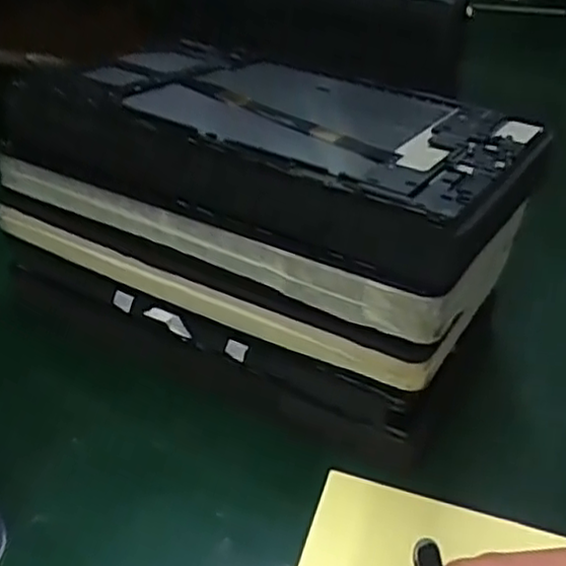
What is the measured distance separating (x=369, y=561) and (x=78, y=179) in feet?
0.73

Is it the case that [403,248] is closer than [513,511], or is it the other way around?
[403,248]

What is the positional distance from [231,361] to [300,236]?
0.264 feet

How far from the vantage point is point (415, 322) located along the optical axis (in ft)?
0.93

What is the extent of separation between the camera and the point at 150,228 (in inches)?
13.25

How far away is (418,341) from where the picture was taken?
0.29 m

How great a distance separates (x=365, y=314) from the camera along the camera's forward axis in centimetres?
29.2

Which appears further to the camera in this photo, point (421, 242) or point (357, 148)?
point (357, 148)

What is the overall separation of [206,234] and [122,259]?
0.06 m

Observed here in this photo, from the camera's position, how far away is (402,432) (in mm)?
312

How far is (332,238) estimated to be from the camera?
0.29 m

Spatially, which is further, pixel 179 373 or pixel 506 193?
pixel 179 373

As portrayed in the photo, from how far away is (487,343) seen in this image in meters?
0.43

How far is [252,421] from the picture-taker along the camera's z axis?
0.35m

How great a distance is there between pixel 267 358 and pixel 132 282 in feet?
0.26

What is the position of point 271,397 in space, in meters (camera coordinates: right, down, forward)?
(-0.006, 0.054, 0.338)

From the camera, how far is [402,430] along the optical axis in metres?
0.31

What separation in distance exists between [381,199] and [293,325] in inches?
2.81

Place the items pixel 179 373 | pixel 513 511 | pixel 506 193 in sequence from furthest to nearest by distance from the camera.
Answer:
pixel 513 511
pixel 179 373
pixel 506 193

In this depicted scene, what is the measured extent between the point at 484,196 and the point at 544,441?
18.2 centimetres

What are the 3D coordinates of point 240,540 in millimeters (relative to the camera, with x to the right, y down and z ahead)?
(-17, 105, 288)

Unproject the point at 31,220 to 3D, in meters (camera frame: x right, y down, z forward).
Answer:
(-0.132, -0.033, 0.375)

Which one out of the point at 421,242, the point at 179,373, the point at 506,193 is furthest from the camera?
the point at 179,373
